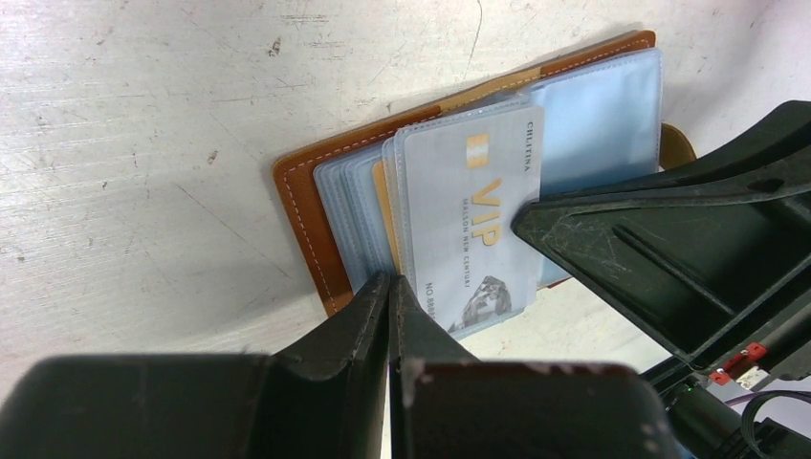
Should the end effector go left or right so it's aligned with the light-blue card near (x=469, y=205)? Return JSON.
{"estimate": "right"}
How far in front of the end effector tip, along its axis, is the light-blue card near (x=469, y=205) in centimeters? Roughly is fine. Return JSON.
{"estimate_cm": 2}
Is the card holder near (x=298, y=225) positioned to the left or right of the gripper in this frame? Return JSON.
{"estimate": "left"}
